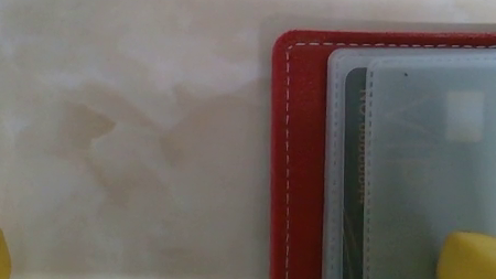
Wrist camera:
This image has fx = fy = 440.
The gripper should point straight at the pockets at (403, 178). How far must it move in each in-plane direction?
right by 4cm, up by 1cm
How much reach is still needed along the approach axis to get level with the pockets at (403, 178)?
approx. 1cm
